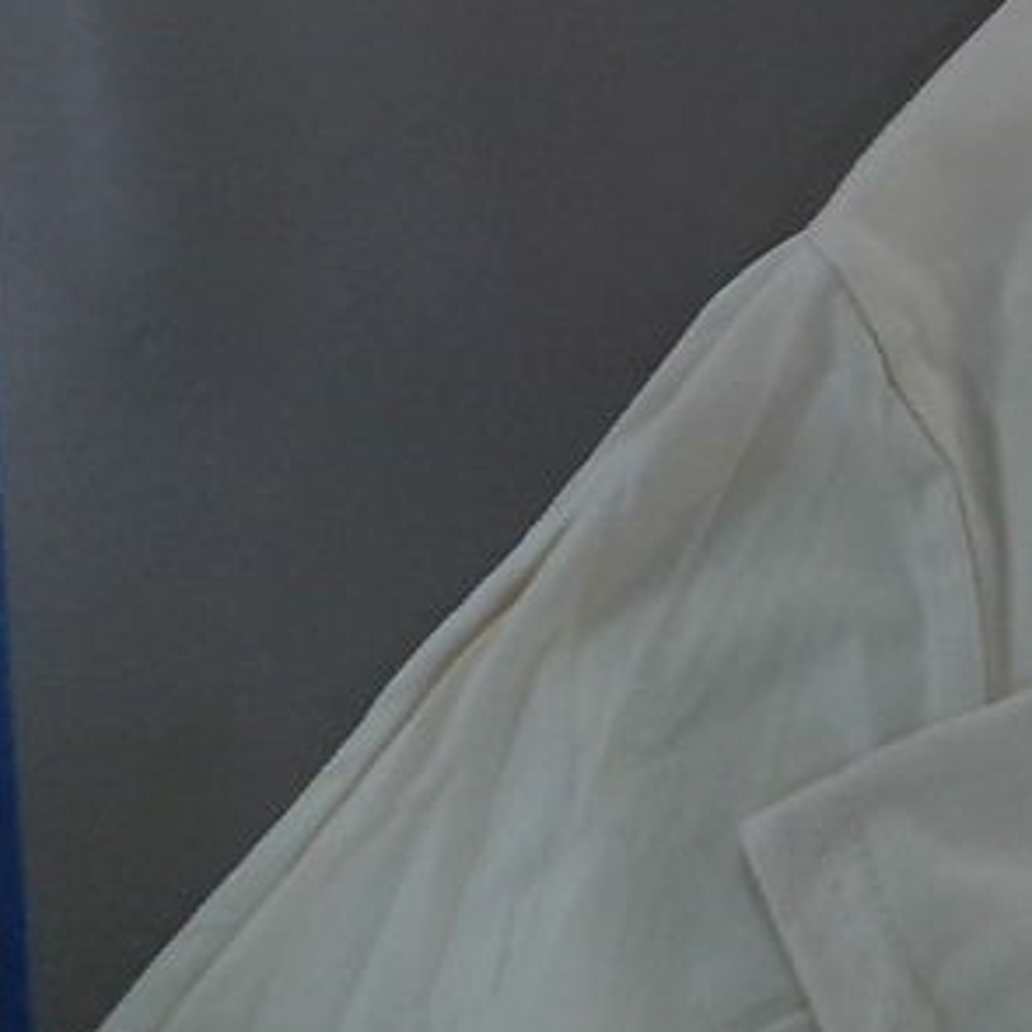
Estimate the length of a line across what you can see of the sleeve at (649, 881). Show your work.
Real size ≈ 10.0 cm
Edge pixels: (402, 673), (806, 1014)
Size in pixels = √((806 − 402)² + (1014 − 673)²) = 529 px
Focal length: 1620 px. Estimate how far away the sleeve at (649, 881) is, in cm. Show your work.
Distance = focal length × real size ÷ size in pixels = 1620 × 10.0 ÷ 529 = 30.6 cm
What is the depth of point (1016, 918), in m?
0.271
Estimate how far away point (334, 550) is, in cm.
34.5
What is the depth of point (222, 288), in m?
0.374
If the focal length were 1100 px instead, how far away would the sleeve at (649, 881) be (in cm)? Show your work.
Distance = focal length × real size ÷ size in pixels = 1100 × 10.0 ÷ 529 = 20.8 cm
